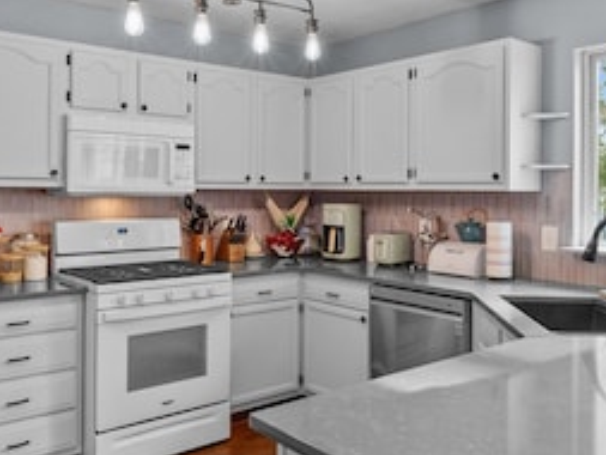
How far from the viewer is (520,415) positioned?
133 centimetres

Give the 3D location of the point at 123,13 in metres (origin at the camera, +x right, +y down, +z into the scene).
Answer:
(-1.10, -1.31, 3.88)

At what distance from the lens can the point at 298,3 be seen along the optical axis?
148 inches

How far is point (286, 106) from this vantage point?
14.5 ft

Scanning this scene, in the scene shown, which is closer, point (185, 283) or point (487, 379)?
point (487, 379)

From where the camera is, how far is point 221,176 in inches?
162

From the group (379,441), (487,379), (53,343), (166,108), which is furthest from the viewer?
(166,108)

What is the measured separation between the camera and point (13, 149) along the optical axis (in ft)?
10.7

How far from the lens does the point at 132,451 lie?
125 inches

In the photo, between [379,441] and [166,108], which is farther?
[166,108]

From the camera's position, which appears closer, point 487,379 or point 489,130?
point 487,379

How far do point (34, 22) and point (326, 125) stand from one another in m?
1.92

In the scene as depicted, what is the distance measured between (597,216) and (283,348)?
191 centimetres

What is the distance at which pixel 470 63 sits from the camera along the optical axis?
139 inches

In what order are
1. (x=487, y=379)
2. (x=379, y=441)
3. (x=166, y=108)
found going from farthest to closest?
(x=166, y=108) > (x=487, y=379) > (x=379, y=441)

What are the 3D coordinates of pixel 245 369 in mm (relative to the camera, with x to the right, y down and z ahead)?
(-344, 830, 3854)

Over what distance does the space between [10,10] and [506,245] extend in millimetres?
2979

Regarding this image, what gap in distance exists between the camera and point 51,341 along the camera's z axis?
3.10 metres

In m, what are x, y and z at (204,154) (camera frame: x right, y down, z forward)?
(-0.62, -0.46, 4.03)

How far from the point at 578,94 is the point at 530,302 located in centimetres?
114

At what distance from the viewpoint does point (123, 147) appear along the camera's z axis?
3.60 meters

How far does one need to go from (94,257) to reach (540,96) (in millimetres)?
2622

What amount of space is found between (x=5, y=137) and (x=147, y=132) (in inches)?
30.2
